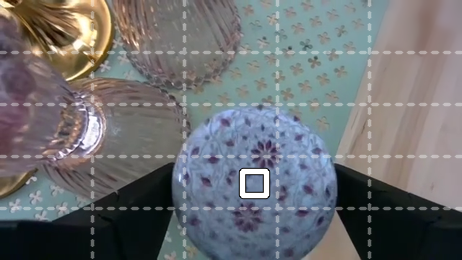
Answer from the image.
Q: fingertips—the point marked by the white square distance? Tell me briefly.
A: Around 0.028 m, I'd say.
